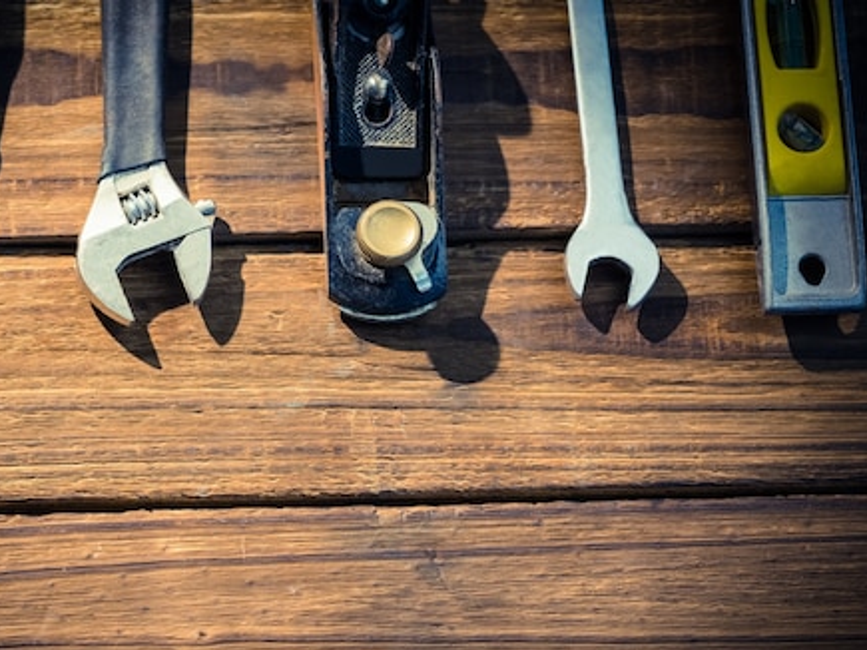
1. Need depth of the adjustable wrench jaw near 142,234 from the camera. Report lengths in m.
0.781 m
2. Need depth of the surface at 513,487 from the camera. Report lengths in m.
0.795 m
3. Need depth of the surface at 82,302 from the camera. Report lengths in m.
0.799 m
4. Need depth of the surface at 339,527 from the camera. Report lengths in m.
0.790 m
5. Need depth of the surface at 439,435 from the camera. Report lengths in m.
0.797 m
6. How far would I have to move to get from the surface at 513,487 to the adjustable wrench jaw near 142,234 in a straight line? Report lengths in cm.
18.5 cm
